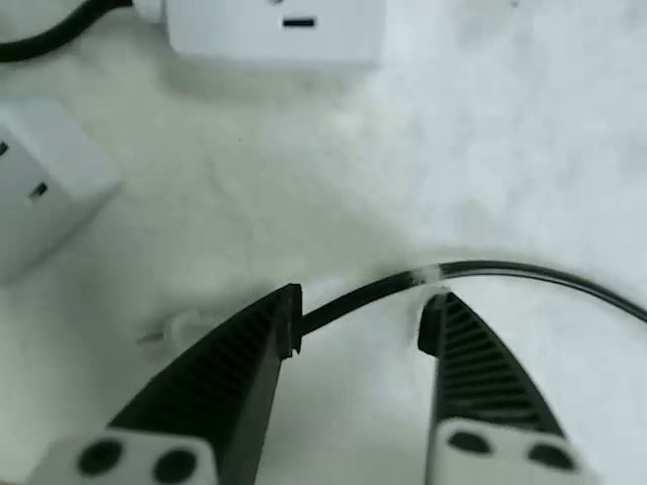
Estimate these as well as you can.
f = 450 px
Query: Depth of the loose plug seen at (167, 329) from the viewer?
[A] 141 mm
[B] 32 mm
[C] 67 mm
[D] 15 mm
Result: [A]
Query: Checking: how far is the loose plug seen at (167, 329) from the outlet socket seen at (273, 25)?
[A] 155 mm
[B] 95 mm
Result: [B]
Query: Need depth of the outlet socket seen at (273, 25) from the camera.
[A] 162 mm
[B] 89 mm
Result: [B]
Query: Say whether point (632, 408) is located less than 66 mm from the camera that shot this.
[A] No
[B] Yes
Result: [A]
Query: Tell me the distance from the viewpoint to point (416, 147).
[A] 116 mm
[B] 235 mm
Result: [A]
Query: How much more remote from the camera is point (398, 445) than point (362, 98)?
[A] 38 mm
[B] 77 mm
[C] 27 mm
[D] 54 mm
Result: [A]
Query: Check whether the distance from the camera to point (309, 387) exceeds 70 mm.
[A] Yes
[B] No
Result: [A]
